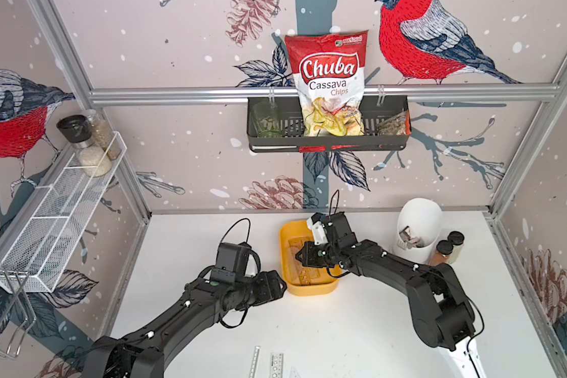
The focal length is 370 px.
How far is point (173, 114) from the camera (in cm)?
102.4
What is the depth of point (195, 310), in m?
0.588
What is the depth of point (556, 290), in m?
0.992
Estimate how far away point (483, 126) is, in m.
1.075
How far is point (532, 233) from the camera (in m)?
1.099
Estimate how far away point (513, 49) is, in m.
0.895
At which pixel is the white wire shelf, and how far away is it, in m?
(62, 216), 0.790 m
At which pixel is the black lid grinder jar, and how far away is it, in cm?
(77, 129), 78.4 cm
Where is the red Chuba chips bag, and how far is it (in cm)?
(328, 68), 81.7 cm
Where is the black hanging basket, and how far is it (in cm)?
(274, 122), 91.7 cm
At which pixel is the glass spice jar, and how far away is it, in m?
(101, 129), 0.861 m
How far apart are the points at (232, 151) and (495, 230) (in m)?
0.880
